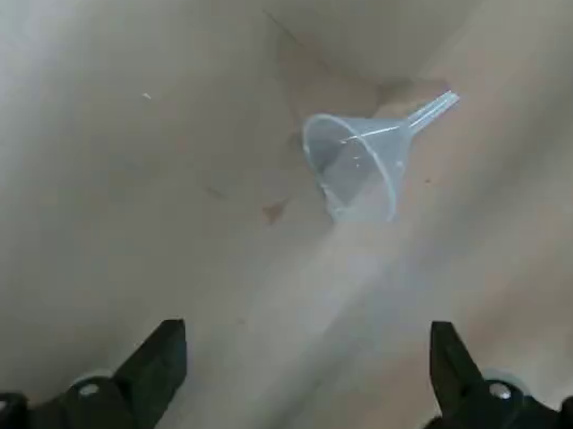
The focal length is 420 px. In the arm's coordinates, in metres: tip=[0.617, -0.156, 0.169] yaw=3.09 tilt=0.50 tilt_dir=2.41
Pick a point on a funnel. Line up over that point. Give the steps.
Funnel: pixel (358, 159)
Going straight down, the gripper lands at: (231, 170)
Offset right in the picture ≈ 0.101 m
Offset up in the picture ≈ -0.007 m (measured parallel to the ground, though from here the point appears above the landing spot)
Picture right, in the arm's axes = (cos(yaw), sin(yaw)) = (cos(3.09), sin(3.09)) = (-0.999, 0.052)
Picture up, in the arm's axes = (-sin(yaw), cos(yaw)) = (-0.052, -0.999)
Move = offset right × picture right + offset up × picture up = 0.101 × (-0.999, 0.052) + (-0.007) × (-0.052, -0.999) = (-0.101, 0.012) m
New position = tip + move = (0.617, -0.156) + (-0.101, 0.012) = (0.516, -0.144) m
Distance to move = √((-0.101)² + 0.012²) = 0.102 m
Lined up before moving (within 0.02 m)? 0.102 ≥ 0.02, so no
